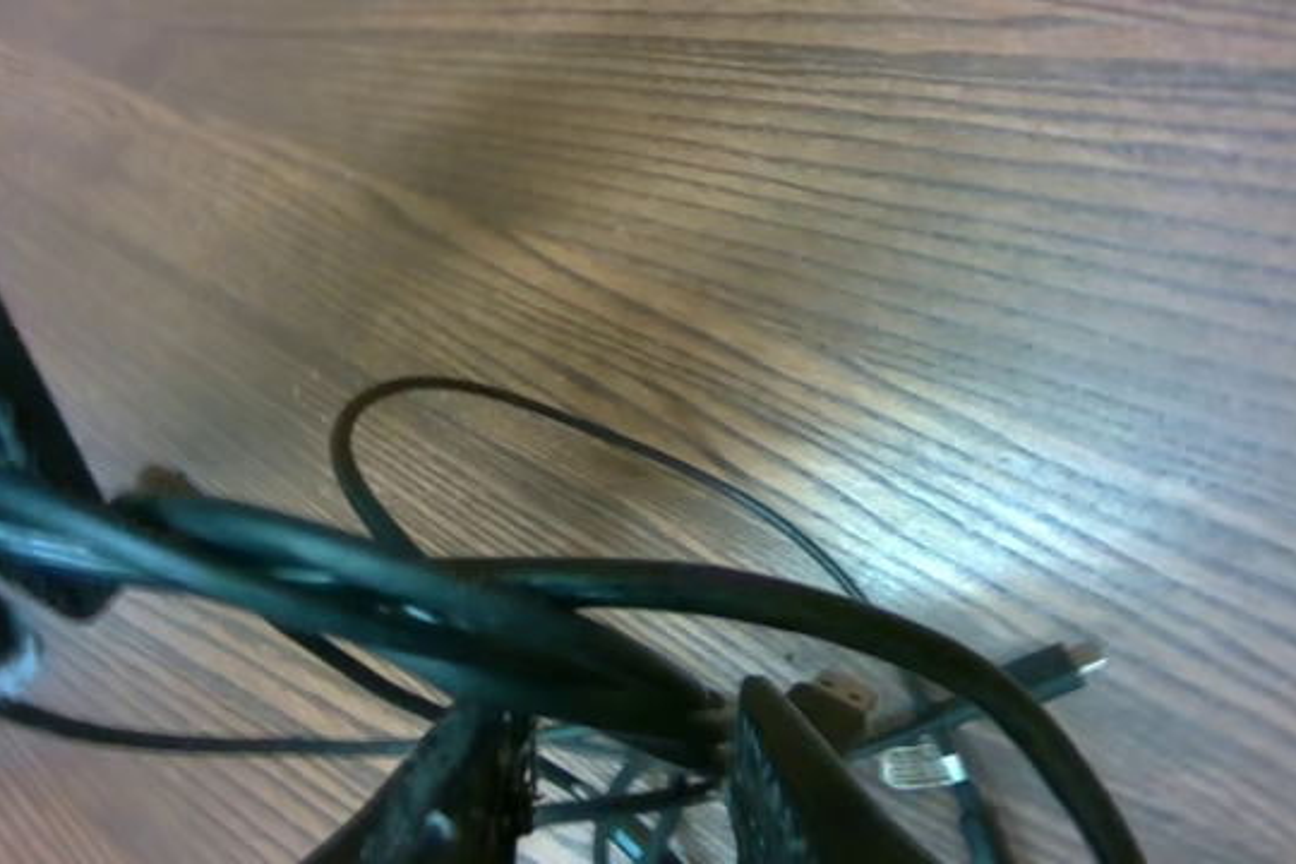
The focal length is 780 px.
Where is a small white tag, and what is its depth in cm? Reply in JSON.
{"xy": [918, 769], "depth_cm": 20.3}
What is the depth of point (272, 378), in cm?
32.3
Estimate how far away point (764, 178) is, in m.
0.257
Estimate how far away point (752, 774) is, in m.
0.079
